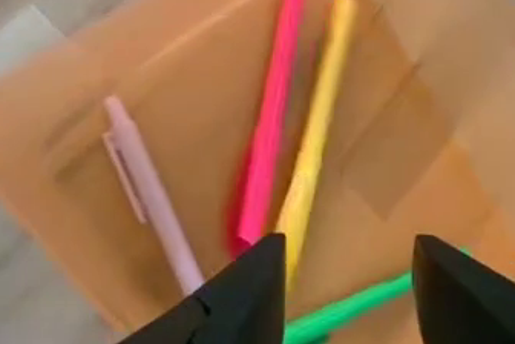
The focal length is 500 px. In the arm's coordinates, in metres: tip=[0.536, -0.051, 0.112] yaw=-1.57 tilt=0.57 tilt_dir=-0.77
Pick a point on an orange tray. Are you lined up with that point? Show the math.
Orange tray: at (511, 92)
Spot straight below the gripper: (227, 229)
Gap right in the image ≈ 0.162 m
Gap up in the image ≈ 0.073 m
Image right, in the arm's axes = (cos(yaw), sin(yaw)) = (cos(-1.57), sin(-1.57)) = (0.001, -1.000)
Image up, in the arm's axes = (-sin(yaw), cos(yaw)) = (1.000, 0.001)
Move = gap right × image right + gap up × image up = 0.162 × (0.001, -1.000) + 0.073 × (1.000, 0.001) = (0.073, -0.162) m
Goal = tip + move = (0.536, -0.051) + (0.073, -0.162) = (0.609, -0.213) m
Distance to move = √(0.073² + (-0.162)²) = 0.178 m
Lined up (within 0.02 m)? 0.178 ≥ 0.02, so no
